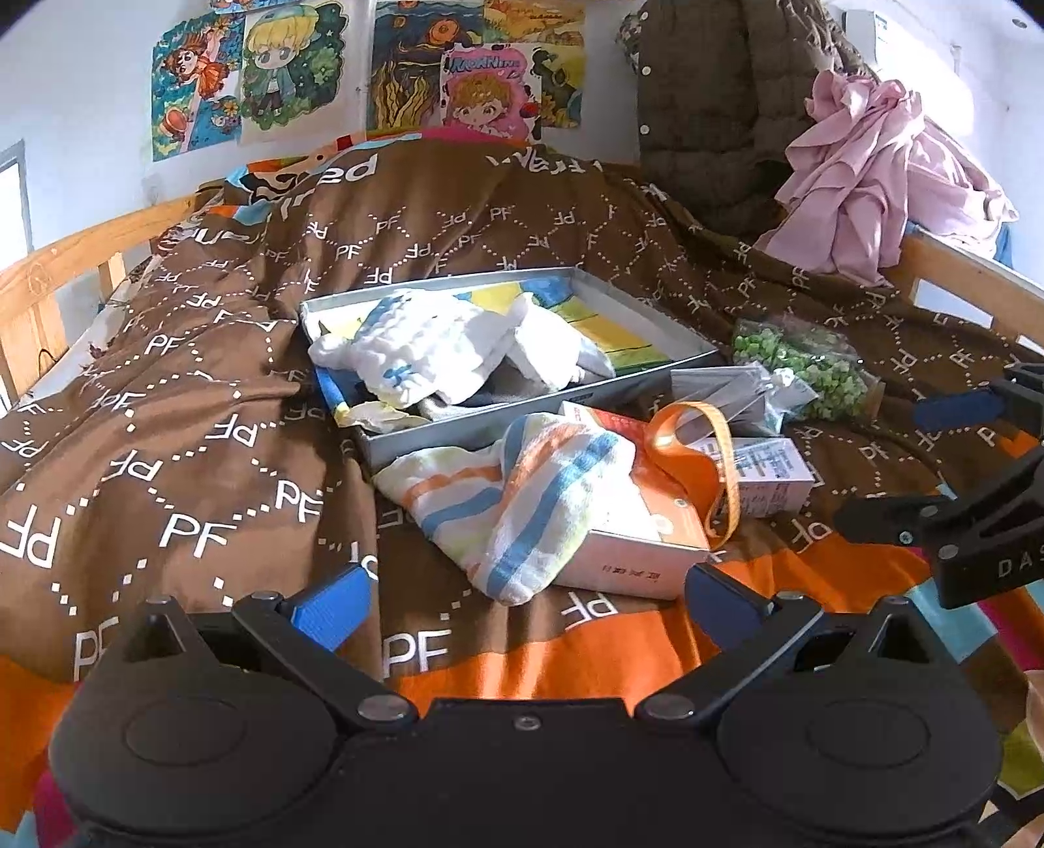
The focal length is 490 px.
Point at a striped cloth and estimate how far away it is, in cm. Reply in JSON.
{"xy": [509, 511], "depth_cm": 24.4}
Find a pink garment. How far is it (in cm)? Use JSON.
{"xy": [872, 166], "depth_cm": 49.0}
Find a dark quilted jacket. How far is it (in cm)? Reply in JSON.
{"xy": [726, 72], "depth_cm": 66.1}
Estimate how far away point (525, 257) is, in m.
0.624
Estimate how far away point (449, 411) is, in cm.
33.5
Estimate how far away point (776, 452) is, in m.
0.338
